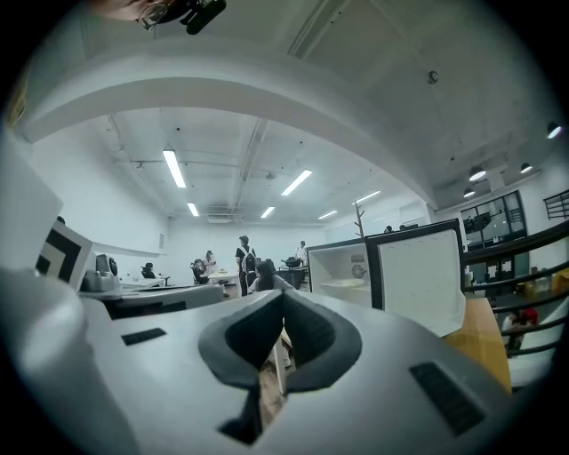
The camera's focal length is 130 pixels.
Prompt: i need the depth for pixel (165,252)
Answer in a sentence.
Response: Relative to the camera, pixel (165,252) sits at a depth of 13.9 feet.

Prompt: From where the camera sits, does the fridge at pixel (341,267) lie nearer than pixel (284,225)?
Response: Yes

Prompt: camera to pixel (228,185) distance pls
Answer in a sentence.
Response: Seen from the camera, pixel (228,185) lies at a depth of 12.4 feet.

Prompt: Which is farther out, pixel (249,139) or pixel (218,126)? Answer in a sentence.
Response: Seen from the camera, of pixel (249,139) and pixel (218,126) the further one is pixel (249,139).

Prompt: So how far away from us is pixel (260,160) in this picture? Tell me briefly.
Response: The z-distance from the camera to pixel (260,160) is 10.4 feet.

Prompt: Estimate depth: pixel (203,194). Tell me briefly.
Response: The depth at pixel (203,194) is 13.1 feet.

